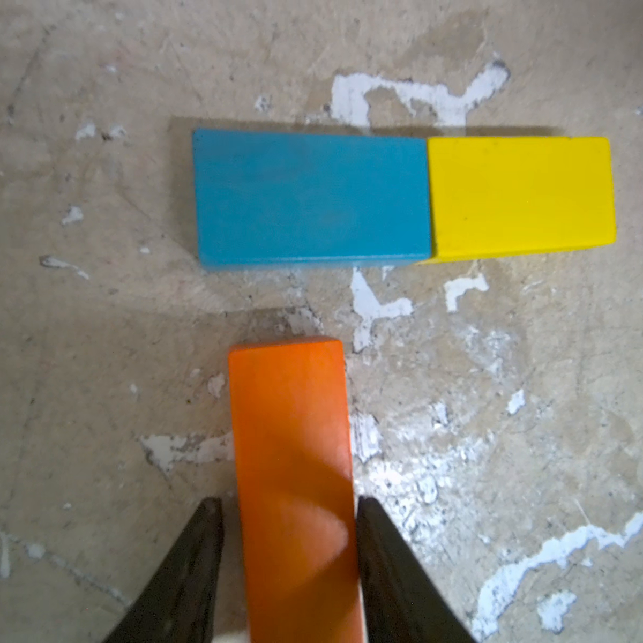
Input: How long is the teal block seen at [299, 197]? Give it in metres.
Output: My estimate is 0.059 m.
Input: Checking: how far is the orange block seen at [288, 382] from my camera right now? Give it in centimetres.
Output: The camera is 8.2 cm from the orange block seen at [288, 382].
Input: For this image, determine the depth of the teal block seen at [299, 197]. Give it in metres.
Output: 0.087 m from the camera.
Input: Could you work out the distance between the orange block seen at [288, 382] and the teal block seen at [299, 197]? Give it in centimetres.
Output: Straight line: 4.1 cm.
